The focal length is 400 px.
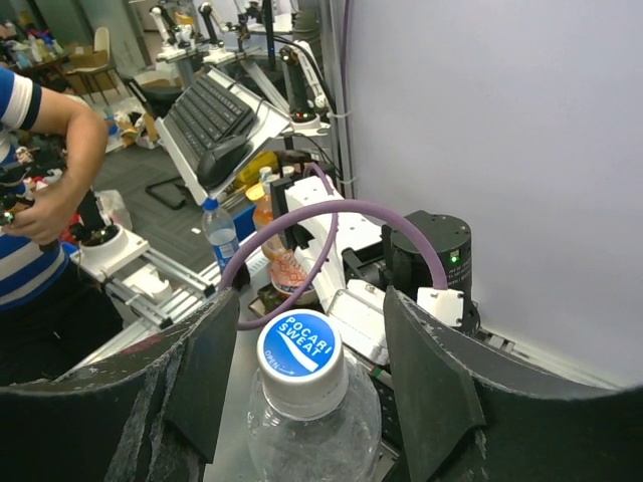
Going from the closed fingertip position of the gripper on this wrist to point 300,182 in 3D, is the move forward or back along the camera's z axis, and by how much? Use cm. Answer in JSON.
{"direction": "forward", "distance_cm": 39.5}

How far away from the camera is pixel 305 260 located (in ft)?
1.923

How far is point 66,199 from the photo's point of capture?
0.867 meters

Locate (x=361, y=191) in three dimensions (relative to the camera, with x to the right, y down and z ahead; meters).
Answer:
(0.083, -0.111, 0.827)

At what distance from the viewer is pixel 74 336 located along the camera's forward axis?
106.9 cm

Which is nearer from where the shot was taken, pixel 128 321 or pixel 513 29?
pixel 513 29

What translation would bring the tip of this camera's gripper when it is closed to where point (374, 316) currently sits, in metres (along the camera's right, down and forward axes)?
(0.031, 0.017, 0.053)

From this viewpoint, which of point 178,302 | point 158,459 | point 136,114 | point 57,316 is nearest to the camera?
point 158,459

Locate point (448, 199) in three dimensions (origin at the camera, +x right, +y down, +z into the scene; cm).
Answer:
(22.5, -8.0, 69.6)

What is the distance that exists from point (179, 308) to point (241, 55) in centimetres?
229.4

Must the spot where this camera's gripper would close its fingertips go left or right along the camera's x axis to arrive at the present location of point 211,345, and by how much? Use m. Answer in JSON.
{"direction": "left", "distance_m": 0.026}

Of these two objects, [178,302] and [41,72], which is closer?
[178,302]

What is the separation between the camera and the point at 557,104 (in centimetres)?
50.3

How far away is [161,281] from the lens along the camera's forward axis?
0.961 meters

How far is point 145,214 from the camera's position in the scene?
271.8 centimetres

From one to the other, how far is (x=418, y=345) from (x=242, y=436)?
0.636m

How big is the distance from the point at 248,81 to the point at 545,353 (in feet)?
8.895

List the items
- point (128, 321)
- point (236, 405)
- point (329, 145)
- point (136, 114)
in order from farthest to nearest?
point (136, 114), point (128, 321), point (329, 145), point (236, 405)

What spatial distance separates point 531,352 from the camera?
722 millimetres

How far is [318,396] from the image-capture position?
5.64 inches

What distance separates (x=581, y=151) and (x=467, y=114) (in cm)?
16.0

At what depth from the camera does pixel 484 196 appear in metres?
0.645

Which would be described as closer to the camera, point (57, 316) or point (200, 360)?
point (200, 360)

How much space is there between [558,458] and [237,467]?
2.178ft

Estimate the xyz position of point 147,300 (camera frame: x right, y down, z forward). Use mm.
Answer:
(-402, 130, 904)

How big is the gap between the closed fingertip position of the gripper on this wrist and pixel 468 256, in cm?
16.4

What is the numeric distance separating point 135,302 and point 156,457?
3.012 feet
